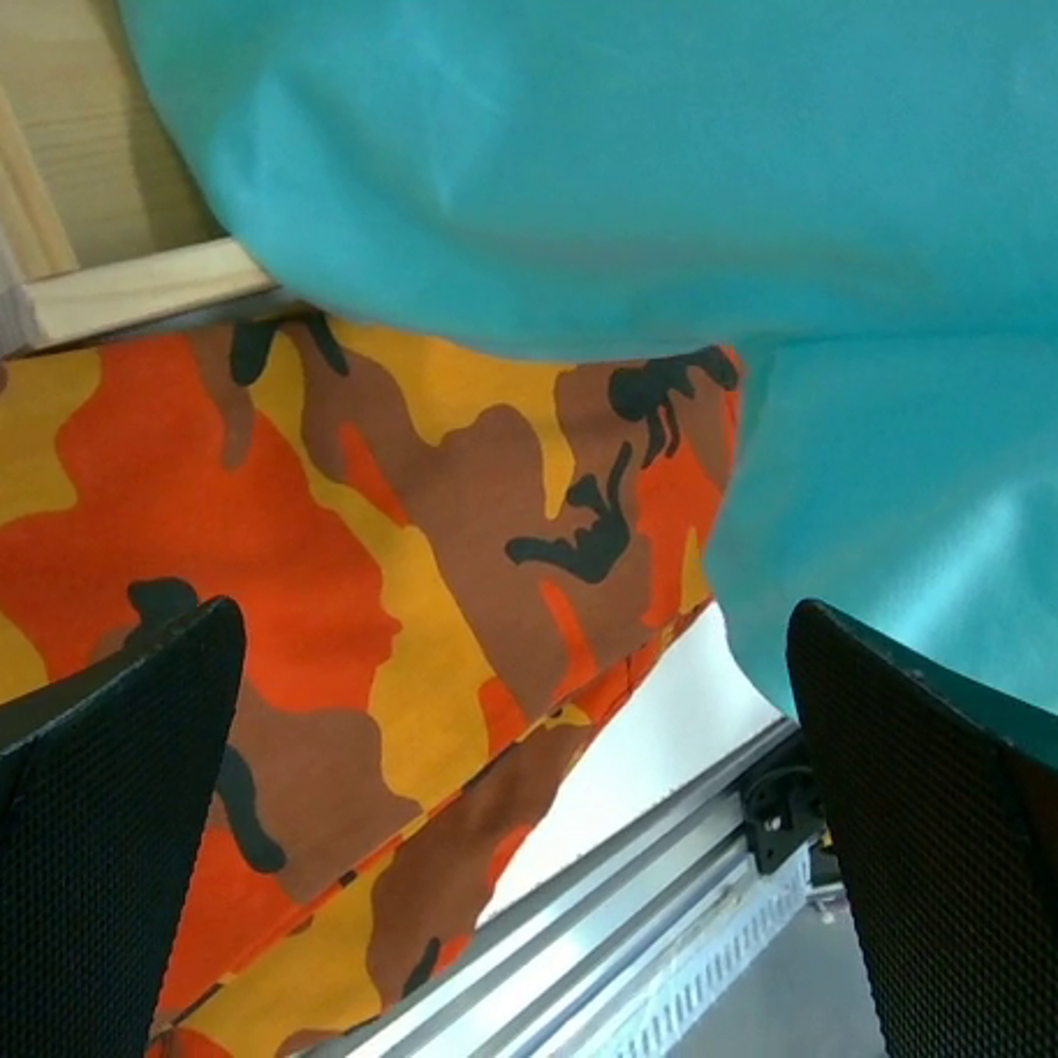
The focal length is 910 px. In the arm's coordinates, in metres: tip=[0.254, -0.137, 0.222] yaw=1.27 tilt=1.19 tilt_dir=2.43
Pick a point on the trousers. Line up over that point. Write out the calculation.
Trousers: at (140, 526)
Where the gripper would land: (99, 624)
Gap right in the picture ≈ 0.010 m
Gap up in the picture ≈ 0.030 m
Picture right, in the arm's axes = (cos(yaw), sin(yaw)) = (cos(1.27), sin(1.27)) = (0.296, 0.955)
Picture up, in the arm's axes = (-sin(yaw), cos(yaw)) = (-0.955, 0.296)
Move = gap right × picture right + gap up × picture up = 0.010 × (0.296, 0.955) + 0.030 × (-0.955, 0.296) = (-0.026, 0.018) m
Goal = tip + move = (0.254, -0.137) + (-0.026, 0.018) = (0.228, -0.119) m
Length of the move = √((-0.026)² + 0.018²) = 0.032 m
Lined up to begin with (within 0.02 m)? 0.032 ≥ 0.02, so no
